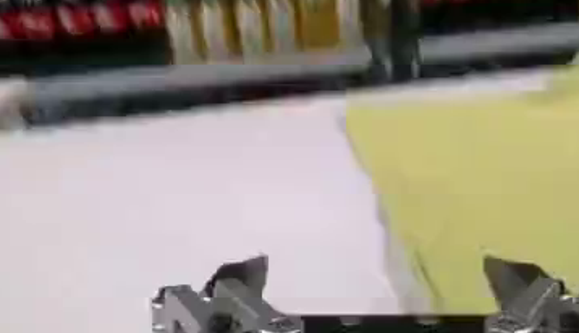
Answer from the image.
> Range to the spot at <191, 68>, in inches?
45.9
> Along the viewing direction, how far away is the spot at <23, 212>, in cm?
49.0
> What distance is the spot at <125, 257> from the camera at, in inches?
16.1
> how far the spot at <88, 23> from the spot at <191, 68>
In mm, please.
223
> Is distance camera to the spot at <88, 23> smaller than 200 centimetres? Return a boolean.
true
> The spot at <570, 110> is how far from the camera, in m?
0.564
